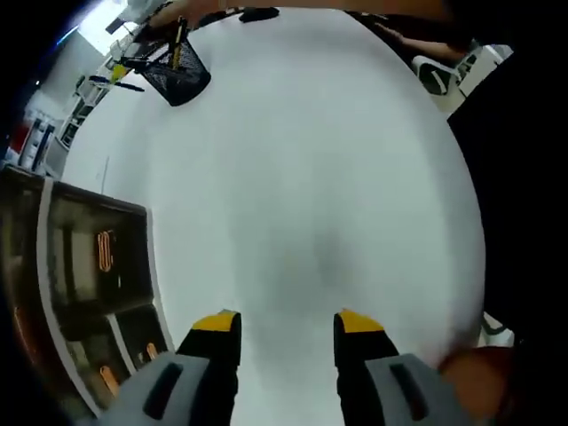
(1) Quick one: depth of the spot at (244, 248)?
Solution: Roughly 16.6 centimeters
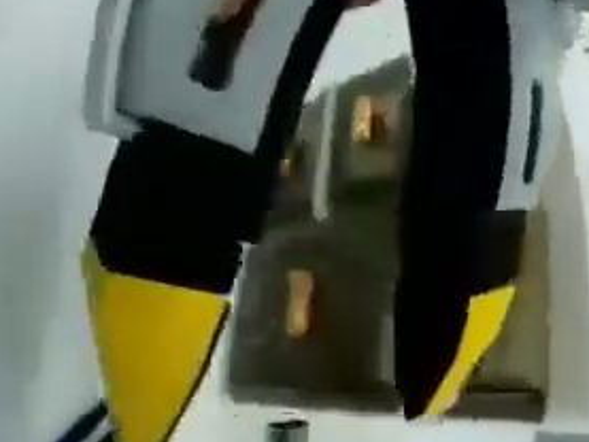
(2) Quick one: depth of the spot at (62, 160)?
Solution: Roughly 24.2 centimeters
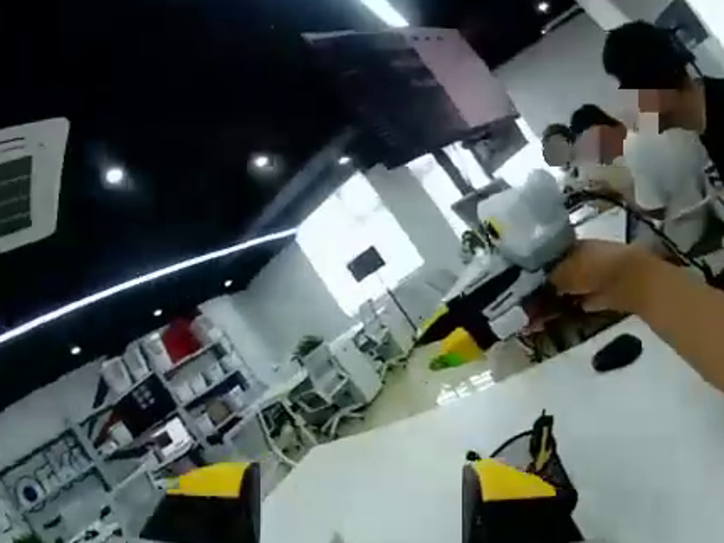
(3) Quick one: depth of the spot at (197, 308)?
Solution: Roughly 550.9 centimeters
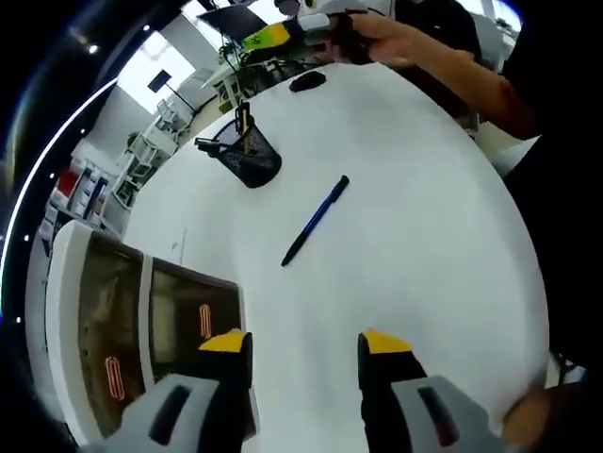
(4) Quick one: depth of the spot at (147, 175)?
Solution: Roughly 267.5 centimeters
